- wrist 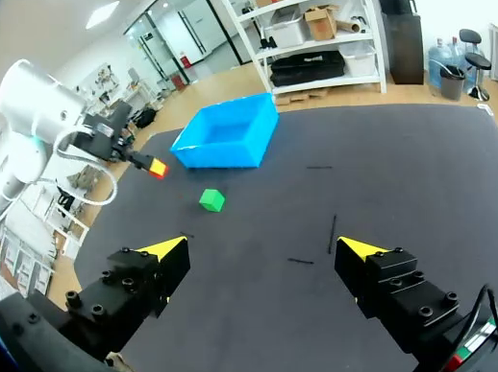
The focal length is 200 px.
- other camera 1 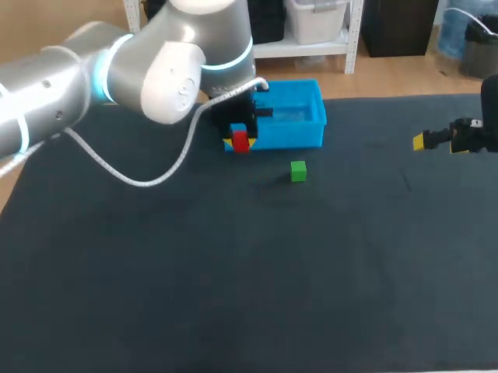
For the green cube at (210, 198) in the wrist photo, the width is 1.9 in.
